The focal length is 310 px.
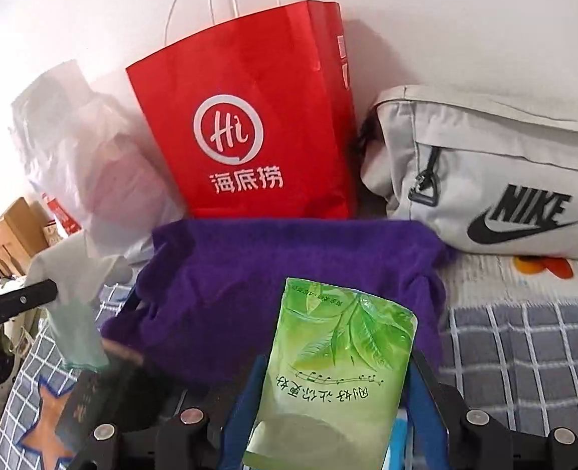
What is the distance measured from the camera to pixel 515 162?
0.773 ft

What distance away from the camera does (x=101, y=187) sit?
13.97 inches

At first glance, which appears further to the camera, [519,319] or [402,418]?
[519,319]

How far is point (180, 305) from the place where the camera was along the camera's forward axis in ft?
1.150

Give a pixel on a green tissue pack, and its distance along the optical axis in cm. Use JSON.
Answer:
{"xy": [334, 378], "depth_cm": 10.0}

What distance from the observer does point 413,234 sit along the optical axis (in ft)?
0.995

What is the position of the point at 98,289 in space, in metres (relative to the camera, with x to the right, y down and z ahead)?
(-0.160, 0.038, 0.219)

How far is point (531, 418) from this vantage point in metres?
0.155

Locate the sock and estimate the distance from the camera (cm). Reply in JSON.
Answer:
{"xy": [73, 308], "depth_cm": 21.0}

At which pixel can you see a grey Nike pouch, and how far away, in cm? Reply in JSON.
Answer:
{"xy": [504, 178], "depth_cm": 24.3}

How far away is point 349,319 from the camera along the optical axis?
0.112 m

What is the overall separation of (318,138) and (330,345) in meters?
0.242

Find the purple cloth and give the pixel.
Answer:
[279, 283]

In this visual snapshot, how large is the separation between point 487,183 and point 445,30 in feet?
0.680

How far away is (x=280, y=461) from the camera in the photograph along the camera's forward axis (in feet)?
0.289

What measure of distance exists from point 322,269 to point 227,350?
0.133 meters

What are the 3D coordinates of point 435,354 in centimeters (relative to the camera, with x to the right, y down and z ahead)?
(11.0, 8.9, 20.3)

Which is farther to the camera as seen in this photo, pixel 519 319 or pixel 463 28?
pixel 463 28

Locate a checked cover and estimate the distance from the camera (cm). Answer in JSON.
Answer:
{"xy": [555, 363], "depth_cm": 18.2}

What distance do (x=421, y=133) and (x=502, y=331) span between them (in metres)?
0.207

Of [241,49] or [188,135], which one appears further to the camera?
[188,135]

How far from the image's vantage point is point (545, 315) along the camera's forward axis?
220 mm
